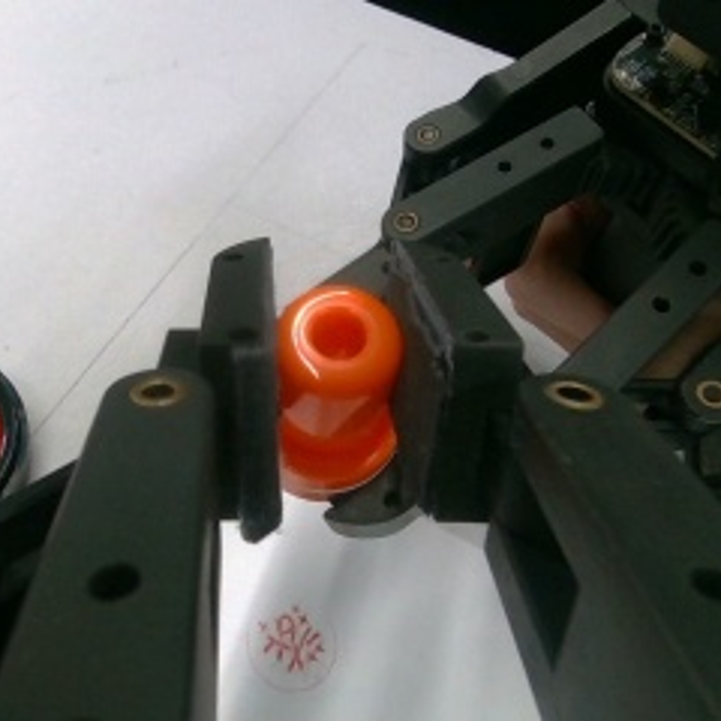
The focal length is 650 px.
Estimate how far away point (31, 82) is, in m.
0.29
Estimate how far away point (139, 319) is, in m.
0.22
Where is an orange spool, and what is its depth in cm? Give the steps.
Position in the image: (340, 349)
Edges: (339, 286), (339, 491)
Size in the image = 491 - 286 = 205 px
Actual size: about 3.3 cm
Distance from the camera = focal length * actual size / size in the image = 650 * 3.3 / 205 = 10.5 cm
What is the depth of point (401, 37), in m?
0.40
